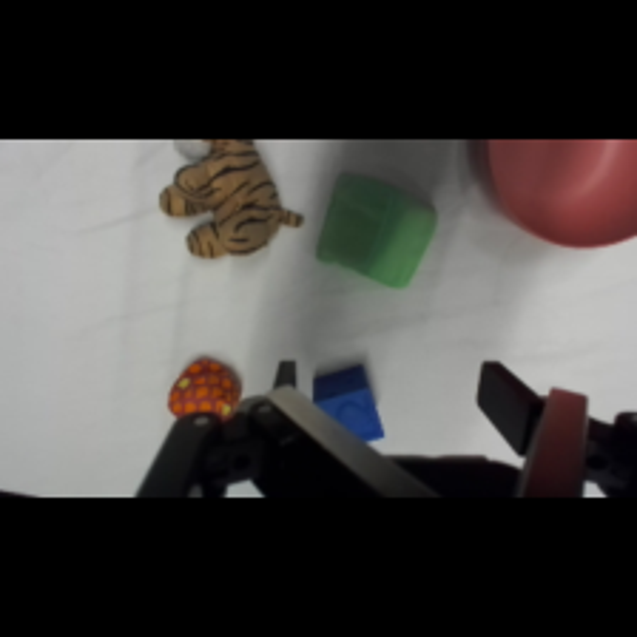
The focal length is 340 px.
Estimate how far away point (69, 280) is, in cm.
33.7
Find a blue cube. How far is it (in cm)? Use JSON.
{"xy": [348, 402], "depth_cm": 32.4}
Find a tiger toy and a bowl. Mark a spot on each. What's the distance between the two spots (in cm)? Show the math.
Tiger toy: at (228, 200), depth ≈ 26.7 cm
Bowl: at (561, 189), depth ≈ 31.5 cm
Offset in the image plane ≈ 29.3 cm
Depth offset = 31.5 − 26.7 = 4.8 cm
Distance = √(offset in the image plane² + depth offset²) = √(29.3² + 4.8²) = 29.7 cm
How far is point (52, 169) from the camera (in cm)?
30.8
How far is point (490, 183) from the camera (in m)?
0.269
